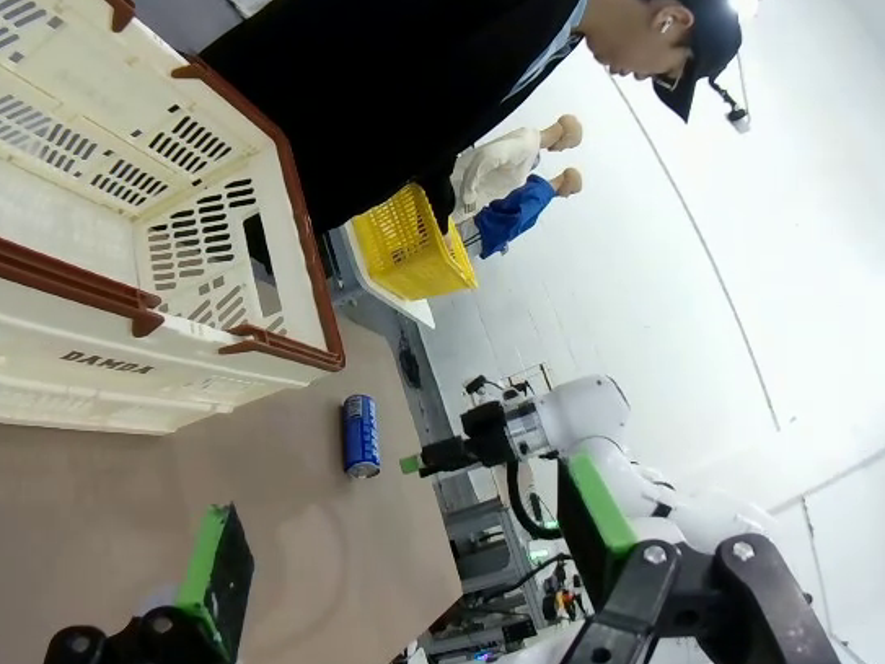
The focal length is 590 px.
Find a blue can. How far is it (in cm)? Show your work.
Location: (361, 408)
Endpoints: (357, 395), (363, 476)
Apparent size = √((363 − 357)² + (476 − 395)²) = 81 px
Actual size ≈ 13.3 cm
Depth = focal length × actual size ÷ apparent size = 590 × 13.3 ÷ 81 = 96.9 cm
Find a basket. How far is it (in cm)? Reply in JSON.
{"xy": [64, 185], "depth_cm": 52.1}
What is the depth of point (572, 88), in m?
4.575
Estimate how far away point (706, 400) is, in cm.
378.5
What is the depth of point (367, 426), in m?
0.921
